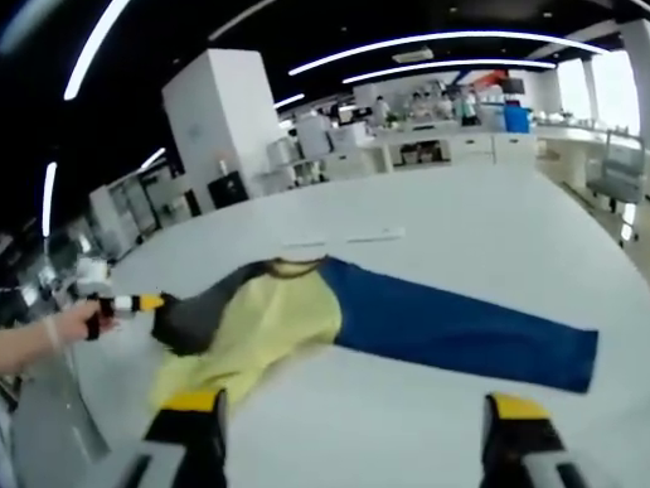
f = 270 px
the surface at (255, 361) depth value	290 mm
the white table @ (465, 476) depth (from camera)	122 mm
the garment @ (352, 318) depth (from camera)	340 mm
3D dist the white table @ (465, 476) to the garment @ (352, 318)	242 mm
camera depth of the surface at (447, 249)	427 mm
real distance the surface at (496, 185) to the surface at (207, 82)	3145 mm
